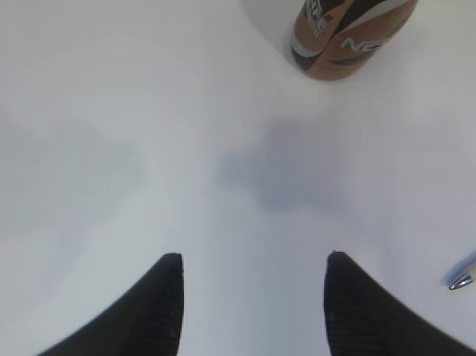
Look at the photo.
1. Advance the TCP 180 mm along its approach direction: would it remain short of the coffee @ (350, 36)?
No
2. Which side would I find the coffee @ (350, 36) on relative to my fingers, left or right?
Right, no doubt.
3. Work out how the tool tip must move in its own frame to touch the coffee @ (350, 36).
It's 56 mm right, 68 mm up and 139 mm forward in the gripper's frame.
